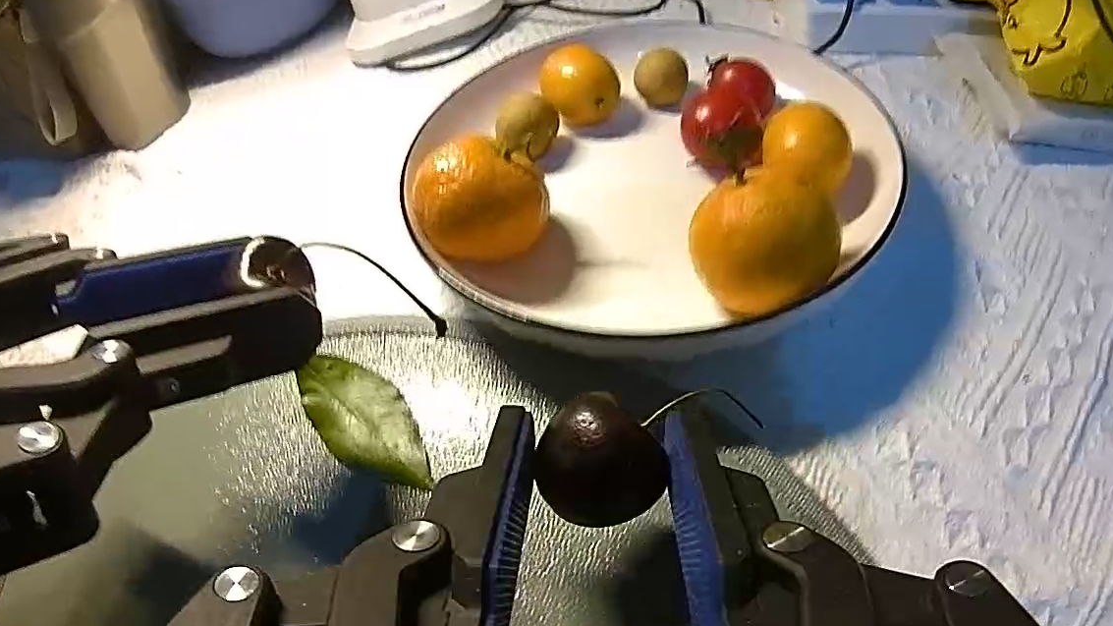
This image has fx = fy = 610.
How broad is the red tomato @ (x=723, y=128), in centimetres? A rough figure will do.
Probably around 3 centimetres.
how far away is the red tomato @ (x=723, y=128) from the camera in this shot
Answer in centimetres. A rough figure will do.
Roughly 20 centimetres from the viewpoint.
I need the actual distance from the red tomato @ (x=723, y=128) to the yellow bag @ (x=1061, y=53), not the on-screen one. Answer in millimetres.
approx 163 millimetres
